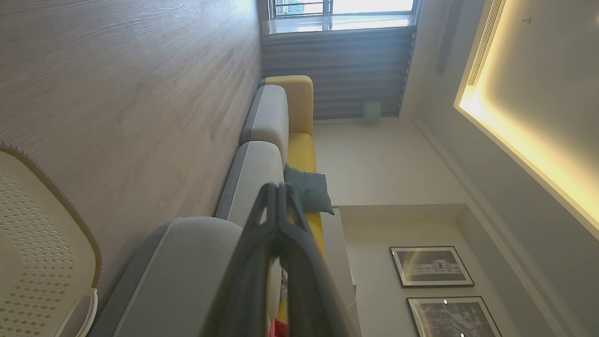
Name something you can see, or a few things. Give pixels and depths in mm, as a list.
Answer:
- basket (9, 230): 367 mm
- seat (179, 273): 606 mm

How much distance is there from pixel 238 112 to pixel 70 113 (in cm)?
150.2

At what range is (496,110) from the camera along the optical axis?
8.253 ft

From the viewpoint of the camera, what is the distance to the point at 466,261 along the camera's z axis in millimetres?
2325

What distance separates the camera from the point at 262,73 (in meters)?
3.21

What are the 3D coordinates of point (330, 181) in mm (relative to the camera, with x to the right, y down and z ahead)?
(326, 137, 2835)

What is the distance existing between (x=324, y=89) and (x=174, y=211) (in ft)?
10.11

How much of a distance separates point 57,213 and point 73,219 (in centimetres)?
2.3

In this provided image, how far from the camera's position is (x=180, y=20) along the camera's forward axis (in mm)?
1025

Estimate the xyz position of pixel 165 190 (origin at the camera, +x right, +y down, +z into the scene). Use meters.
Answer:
(-0.490, 0.082, 0.923)

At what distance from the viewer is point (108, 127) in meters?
0.63

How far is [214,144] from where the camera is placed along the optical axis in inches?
57.32

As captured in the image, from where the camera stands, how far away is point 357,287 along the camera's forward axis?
7.138ft

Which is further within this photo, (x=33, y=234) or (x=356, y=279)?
(x=356, y=279)

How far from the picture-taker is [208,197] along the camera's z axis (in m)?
1.33

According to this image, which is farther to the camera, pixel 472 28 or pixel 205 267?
pixel 472 28

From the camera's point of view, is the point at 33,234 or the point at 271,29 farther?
the point at 271,29

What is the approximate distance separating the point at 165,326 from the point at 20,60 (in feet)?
1.88
